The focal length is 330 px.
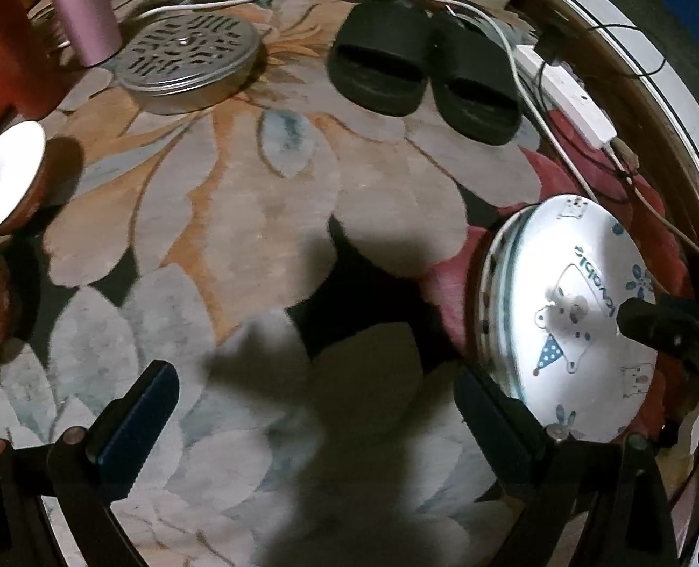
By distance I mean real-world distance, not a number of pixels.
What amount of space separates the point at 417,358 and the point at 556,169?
265mm

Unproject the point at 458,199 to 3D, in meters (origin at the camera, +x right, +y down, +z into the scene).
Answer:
(0.091, -0.068, 0.256)

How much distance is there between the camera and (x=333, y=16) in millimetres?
307

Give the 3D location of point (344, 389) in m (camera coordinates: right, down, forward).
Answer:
(-0.003, 0.066, 0.200)

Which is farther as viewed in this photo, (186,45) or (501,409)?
(186,45)

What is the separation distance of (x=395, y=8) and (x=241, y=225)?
0.27 metres

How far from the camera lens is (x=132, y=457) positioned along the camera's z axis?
69 mm

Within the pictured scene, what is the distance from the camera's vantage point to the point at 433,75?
271 mm

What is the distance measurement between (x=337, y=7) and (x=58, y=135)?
36.2 centimetres

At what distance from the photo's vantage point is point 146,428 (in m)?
0.08

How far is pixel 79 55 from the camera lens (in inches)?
8.28

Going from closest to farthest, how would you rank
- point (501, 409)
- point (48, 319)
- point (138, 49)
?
1. point (501, 409)
2. point (48, 319)
3. point (138, 49)

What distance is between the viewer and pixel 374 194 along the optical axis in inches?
9.52

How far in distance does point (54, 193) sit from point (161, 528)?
0.915ft

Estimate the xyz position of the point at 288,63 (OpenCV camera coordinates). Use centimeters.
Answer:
(-5.6, -21.5, 26.8)

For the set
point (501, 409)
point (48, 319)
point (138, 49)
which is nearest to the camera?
point (501, 409)

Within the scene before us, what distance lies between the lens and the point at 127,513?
5.74 inches

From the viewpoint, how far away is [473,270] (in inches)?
9.45

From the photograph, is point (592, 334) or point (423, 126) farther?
point (423, 126)

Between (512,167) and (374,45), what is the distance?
173mm

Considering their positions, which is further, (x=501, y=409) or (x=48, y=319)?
(x=48, y=319)

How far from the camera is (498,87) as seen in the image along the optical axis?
0.26 m

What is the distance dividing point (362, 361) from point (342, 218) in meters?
0.10
